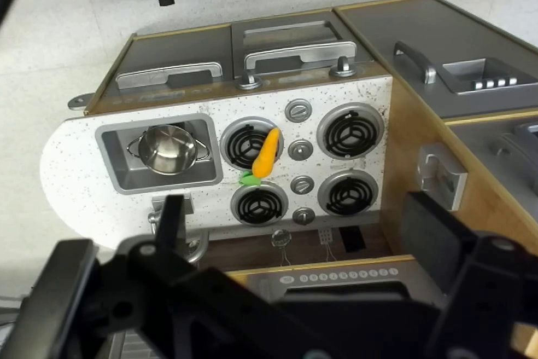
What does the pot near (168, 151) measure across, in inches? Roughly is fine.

5

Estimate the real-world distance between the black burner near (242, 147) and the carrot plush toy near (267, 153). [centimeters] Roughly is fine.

5

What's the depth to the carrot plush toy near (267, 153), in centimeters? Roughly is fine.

84

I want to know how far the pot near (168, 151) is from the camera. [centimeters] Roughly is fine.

89

